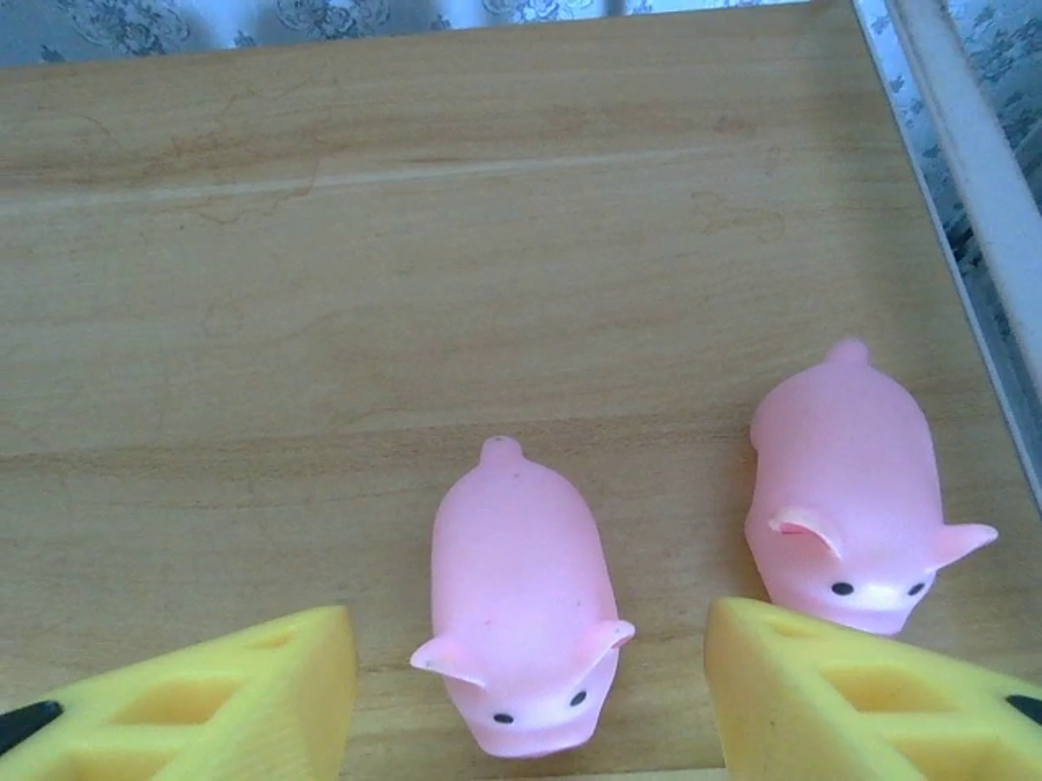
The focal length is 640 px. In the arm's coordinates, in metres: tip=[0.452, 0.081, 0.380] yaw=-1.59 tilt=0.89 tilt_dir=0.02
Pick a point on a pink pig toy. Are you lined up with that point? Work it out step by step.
Pink pig toy: pixel (529, 633)
Going straight down, the gripper lands at: (530, 631)
Error right in the picture: about -0.001 m
Error up in the picture: about 0.000 m
Picture right, in the arm's axes = (cos(yaw), sin(yaw)) = (cos(-1.59), sin(-1.59)) = (-0.019, -1.000)
Picture up, in the arm's axes = (-sin(yaw), cos(yaw)) = (1.000, -0.019)
Move = error right * picture right + error up * picture up = -0.001 * (-0.019, -1.000) + 0.000 * (1.000, -0.019) = (0.000, 0.001) m
Goal = tip + move = (0.452, 0.081) + (0.000, 0.001) = (0.452, 0.082) m
Length of the move = sqrt(0.000^2 + 0.001^2) = 0.001 m
Lined up (within 0.02 m)? 0.001 < 0.02, so yes
